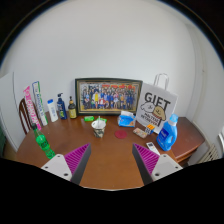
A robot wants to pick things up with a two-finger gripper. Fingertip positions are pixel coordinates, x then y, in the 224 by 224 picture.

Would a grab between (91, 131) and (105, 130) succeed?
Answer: Yes

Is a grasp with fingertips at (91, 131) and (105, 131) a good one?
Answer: Yes

